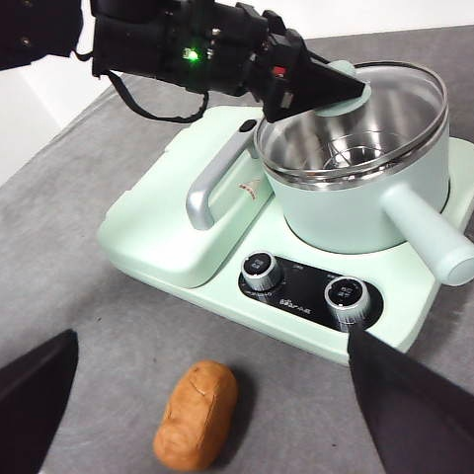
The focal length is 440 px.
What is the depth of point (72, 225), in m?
0.717
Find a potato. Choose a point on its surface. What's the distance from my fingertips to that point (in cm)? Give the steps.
Where the fingertips would meet: at (216, 342), depth: about 12.3 cm
Potato: at (197, 416), depth: about 36.5 cm
Ahead = object depth - fingertip depth = 36.5 - 12.3 = 24.2 cm
Right of the fingertips: about -1.4 cm
Down from the fingertips: about 11.8 cm
Distance = sqrt(ahead^2 + right^2 + down^2) = sqrt(24.2^2 + (-1.4)^2 + 11.8^2) = 27.0 cm
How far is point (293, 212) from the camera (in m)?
0.402
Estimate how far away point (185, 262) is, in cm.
43.6
